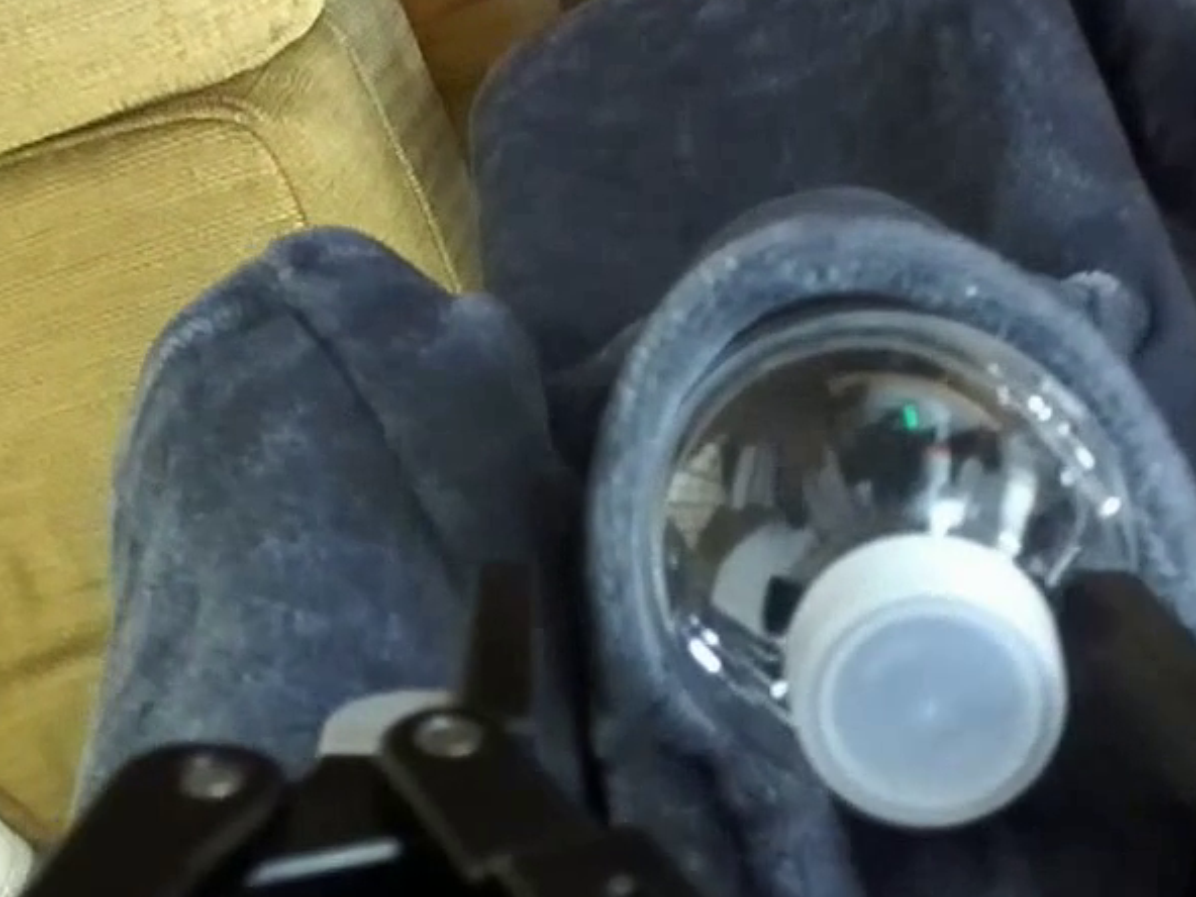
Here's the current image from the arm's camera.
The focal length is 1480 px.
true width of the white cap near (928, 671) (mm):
27
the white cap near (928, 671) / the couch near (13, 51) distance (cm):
66
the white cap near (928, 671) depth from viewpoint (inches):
6
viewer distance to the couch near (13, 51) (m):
0.71
